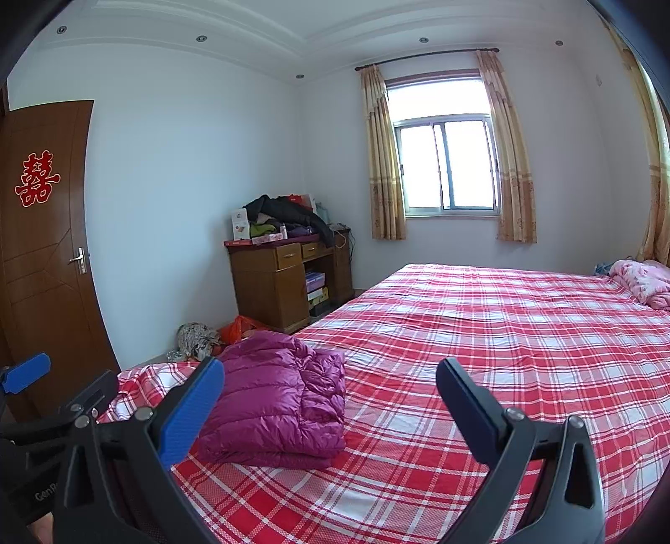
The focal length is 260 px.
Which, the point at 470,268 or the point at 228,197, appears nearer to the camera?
the point at 470,268

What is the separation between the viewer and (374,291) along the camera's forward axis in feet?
3.640

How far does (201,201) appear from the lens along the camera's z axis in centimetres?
179.4

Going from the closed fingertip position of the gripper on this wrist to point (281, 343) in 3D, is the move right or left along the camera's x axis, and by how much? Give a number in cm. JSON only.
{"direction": "left", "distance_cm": 10.5}

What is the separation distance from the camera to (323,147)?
2577 mm

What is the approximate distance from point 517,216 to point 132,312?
10.047ft

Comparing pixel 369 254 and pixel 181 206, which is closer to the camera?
pixel 181 206

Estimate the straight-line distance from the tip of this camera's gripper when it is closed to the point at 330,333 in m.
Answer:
0.606

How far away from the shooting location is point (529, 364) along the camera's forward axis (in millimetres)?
423

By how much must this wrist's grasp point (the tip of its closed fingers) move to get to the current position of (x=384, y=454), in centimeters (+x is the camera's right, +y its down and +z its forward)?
(8.2, 20.8, 17.4)

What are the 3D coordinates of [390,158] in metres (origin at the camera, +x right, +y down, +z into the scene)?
(0.609, -1.210, 2.177)

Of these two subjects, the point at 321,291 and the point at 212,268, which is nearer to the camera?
the point at 212,268

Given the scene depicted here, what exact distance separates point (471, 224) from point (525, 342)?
1834 millimetres

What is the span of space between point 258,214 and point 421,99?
6.466 ft

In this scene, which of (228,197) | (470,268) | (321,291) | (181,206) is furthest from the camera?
(321,291)

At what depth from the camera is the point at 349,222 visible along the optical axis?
2.663 metres

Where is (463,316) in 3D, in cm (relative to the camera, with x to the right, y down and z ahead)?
(44.0, 10.2, 73.8)

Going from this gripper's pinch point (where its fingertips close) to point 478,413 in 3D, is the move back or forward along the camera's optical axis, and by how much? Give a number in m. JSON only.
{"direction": "back", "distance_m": 0.056}

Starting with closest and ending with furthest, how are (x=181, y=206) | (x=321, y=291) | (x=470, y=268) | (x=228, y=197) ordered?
(x=470, y=268) → (x=181, y=206) → (x=228, y=197) → (x=321, y=291)

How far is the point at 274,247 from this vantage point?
70.58 inches

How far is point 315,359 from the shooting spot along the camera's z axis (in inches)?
21.41

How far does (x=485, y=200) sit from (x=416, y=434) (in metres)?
2.321

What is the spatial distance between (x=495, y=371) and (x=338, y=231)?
220.2 centimetres

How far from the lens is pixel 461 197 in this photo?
2.067 m

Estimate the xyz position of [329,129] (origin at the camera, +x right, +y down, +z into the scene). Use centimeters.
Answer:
(2.2, -174.8, 247.4)

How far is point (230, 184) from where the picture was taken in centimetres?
199.3

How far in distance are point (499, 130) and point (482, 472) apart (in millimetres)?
2417
